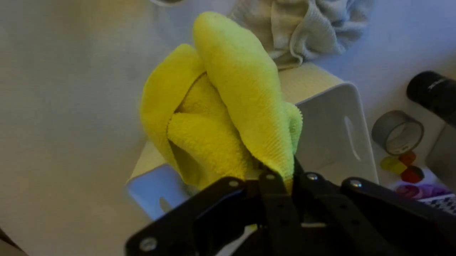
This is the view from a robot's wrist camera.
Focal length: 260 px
Does the left side of the frame lie nearer to the grey tape roll than the right side does?
A) no
B) yes
A) no
Could the gripper sweep through the whole left half of the photo and hit the grey tape roll?
A) yes
B) no
B) no
If you cropped rows off the top of the photo one at a time, which of the black cylinder at (431, 89) or the grey tape roll would disappear first?
A) the grey tape roll
B) the black cylinder
B) the black cylinder
If this photo were placed immediately to the left of another photo, would the white towel at (304, 29) be closer to the join than to this photo's outer edge?
A) no
B) yes
B) yes
If this photo were flipped left to right, which half would the white towel at (304, 29) appear in, right or left?
A) right
B) left
B) left
